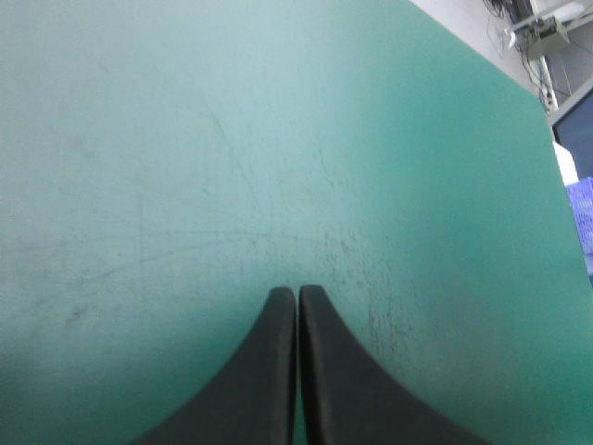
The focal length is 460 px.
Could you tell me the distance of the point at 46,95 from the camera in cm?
21.9

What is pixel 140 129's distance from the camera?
0.249 meters

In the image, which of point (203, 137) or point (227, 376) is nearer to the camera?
point (227, 376)

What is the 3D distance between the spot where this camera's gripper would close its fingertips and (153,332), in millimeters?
131

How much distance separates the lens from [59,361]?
194mm

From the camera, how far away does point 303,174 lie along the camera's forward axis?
331 mm

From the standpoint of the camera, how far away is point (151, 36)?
267 millimetres

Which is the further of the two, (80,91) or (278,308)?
(80,91)

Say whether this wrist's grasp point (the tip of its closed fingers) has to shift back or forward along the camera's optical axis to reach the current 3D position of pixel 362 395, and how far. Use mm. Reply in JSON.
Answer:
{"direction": "back", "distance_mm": 50}

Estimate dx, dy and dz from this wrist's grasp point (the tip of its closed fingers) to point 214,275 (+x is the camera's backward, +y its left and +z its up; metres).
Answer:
(-0.139, 0.046, -0.012)

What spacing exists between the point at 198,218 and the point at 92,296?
0.072m

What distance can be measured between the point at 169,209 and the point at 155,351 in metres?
0.073

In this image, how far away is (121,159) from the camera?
23.7cm

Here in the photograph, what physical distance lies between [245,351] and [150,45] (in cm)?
22.6

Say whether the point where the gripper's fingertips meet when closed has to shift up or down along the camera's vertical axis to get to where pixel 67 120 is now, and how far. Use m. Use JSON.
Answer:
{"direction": "up", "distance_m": 0.069}

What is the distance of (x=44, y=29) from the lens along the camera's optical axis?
22.6 cm

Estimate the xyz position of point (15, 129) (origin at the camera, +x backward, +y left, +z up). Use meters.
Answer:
(-0.205, 0.123, 0.031)

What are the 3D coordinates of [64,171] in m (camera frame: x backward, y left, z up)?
(-0.215, 0.106, 0.013)

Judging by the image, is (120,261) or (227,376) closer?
(227,376)

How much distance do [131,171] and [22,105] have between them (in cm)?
5.6

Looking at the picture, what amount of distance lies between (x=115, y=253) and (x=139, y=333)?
4.0 cm

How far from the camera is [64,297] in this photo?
20.2 cm

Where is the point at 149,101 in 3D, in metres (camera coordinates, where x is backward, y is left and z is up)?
(-0.258, 0.080, 0.055)

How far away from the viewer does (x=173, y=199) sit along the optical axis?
253 mm

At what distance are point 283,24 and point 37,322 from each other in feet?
0.883
